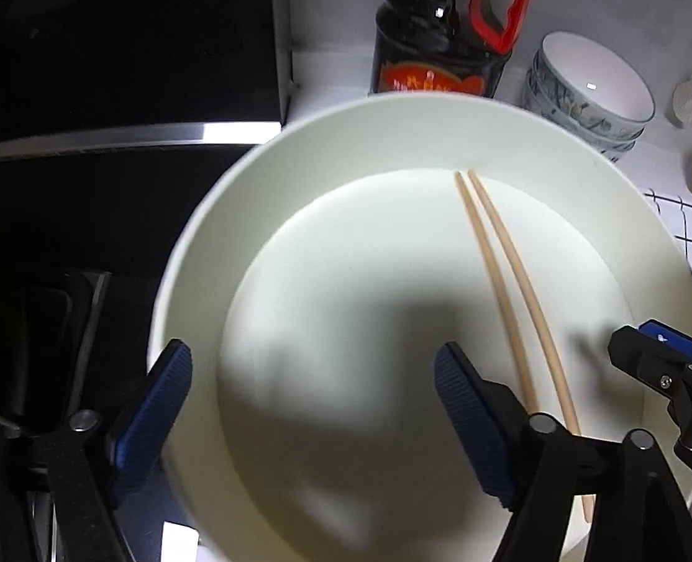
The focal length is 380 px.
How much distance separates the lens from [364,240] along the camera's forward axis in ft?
0.726

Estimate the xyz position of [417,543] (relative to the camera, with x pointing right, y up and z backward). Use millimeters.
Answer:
(36, -125, -148)

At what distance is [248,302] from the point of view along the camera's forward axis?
198 millimetres

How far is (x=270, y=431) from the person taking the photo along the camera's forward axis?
169 mm

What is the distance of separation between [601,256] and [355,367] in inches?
7.53

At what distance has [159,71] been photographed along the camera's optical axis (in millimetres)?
232

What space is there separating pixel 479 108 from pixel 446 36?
51mm

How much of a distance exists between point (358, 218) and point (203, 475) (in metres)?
0.164

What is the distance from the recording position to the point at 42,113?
249 millimetres

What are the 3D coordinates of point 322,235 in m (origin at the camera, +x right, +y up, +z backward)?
(-0.013, 0.026, -0.220)

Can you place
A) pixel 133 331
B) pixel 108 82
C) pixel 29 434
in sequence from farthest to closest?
pixel 108 82
pixel 133 331
pixel 29 434

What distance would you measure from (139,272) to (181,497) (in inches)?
6.78

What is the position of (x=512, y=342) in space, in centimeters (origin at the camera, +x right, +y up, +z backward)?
(9.3, -3.6, -19.8)

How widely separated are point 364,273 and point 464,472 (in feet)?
0.394

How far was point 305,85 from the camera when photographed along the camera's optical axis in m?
0.322

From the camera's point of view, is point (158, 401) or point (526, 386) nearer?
point (158, 401)

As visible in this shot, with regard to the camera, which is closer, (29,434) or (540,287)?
(29,434)

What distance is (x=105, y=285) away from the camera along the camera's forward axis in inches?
8.70

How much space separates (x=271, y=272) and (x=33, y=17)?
28.0cm

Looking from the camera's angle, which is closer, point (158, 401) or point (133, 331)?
point (158, 401)

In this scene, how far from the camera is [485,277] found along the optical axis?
0.217 metres

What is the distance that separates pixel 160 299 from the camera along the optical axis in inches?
5.28

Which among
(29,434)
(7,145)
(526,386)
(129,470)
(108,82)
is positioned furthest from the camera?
(7,145)
